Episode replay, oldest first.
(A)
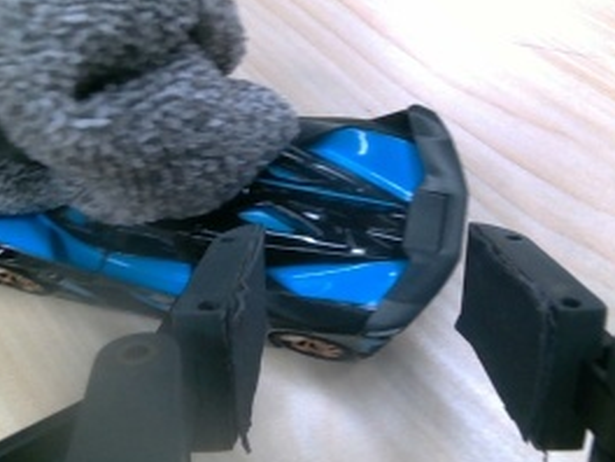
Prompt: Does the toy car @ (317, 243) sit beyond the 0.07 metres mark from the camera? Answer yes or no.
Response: Yes

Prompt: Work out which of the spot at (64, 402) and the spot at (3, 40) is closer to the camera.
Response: spot at (3, 40)

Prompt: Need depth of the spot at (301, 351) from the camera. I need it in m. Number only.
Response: 0.139

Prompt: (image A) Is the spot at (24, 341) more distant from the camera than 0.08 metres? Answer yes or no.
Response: Yes

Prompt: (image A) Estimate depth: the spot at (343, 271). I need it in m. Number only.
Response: 0.123

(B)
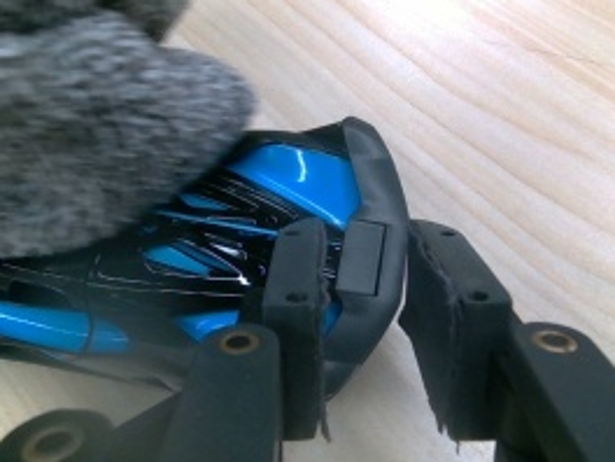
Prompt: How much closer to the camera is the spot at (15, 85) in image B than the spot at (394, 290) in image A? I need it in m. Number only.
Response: 0.032

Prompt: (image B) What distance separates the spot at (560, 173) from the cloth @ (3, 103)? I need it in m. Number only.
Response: 0.147

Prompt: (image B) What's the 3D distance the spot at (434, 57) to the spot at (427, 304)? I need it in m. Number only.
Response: 0.120

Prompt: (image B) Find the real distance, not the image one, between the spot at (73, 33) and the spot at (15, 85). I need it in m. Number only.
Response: 0.013

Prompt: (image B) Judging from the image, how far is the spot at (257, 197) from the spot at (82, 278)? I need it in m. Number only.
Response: 0.036

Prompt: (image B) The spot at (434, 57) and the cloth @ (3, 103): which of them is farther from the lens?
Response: spot at (434, 57)

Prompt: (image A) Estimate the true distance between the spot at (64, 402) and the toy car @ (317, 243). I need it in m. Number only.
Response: 0.084

